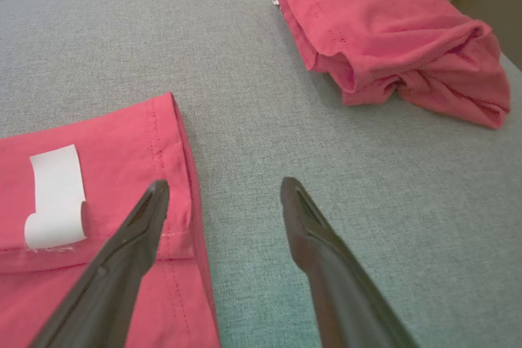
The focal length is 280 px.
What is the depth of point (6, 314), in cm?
13.1
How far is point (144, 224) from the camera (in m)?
0.083
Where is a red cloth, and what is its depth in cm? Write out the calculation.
Position in the image: (381, 35)
Endpoints: (291, 30), (499, 63)
Size in pixels = √((499 - 291)² + (63 - 30)²) = 211 px
True size ≈ 13.2 cm
Depth = focal length · true size / size in pixels = 280 · 13.2 / 211 = 17.5 cm
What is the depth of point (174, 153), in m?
0.154
